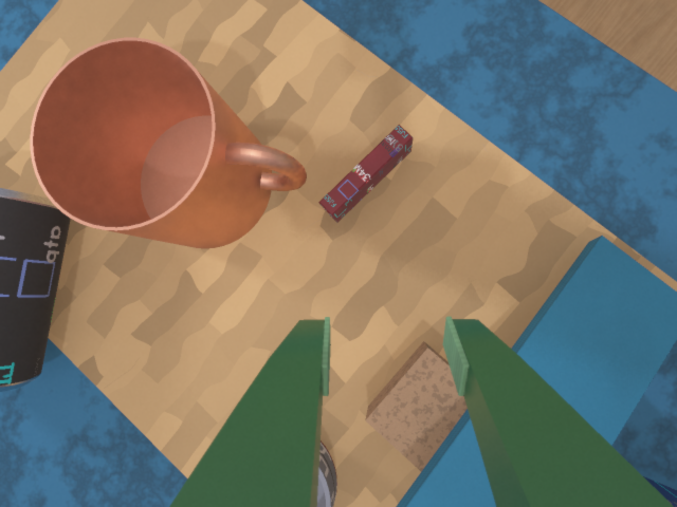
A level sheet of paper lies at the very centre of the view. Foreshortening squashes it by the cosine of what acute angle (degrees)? 8 degrees
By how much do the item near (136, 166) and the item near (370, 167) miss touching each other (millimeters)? 13 mm
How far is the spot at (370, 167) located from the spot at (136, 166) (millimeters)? 148 mm
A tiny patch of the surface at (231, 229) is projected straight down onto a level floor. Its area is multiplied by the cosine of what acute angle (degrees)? 90 degrees
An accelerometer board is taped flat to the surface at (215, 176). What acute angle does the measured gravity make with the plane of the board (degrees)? 0 degrees
